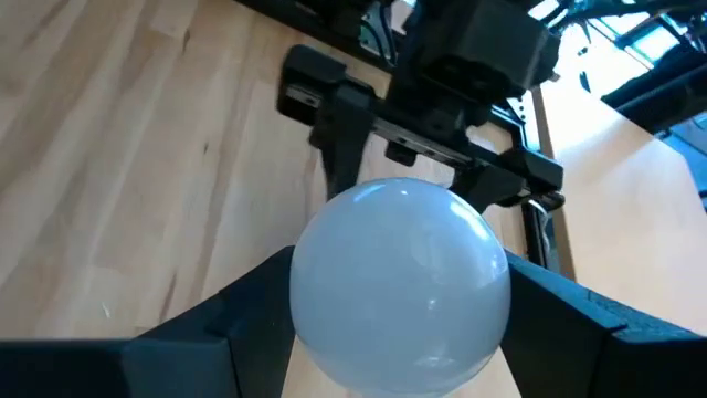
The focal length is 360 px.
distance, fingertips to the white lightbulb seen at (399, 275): 3.2 centimetres
